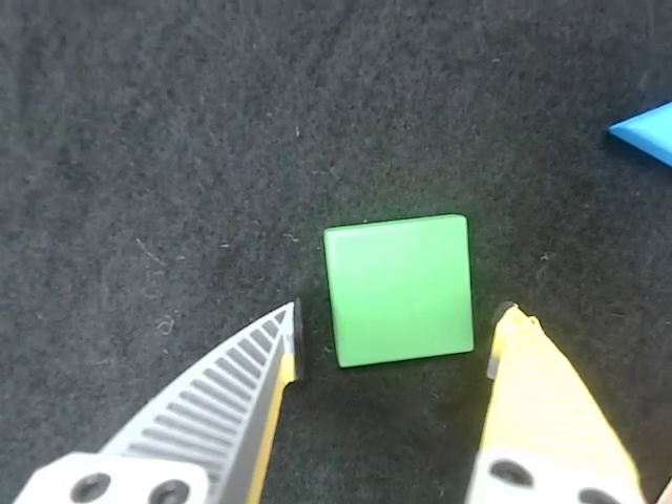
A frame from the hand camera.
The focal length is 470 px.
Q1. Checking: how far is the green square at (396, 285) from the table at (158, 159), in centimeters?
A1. Approx. 7.3 cm

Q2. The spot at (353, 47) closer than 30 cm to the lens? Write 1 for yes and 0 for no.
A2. 1

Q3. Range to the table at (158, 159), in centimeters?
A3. Approx. 12.9 cm

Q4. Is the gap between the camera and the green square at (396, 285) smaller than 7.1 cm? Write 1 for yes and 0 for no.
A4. 0

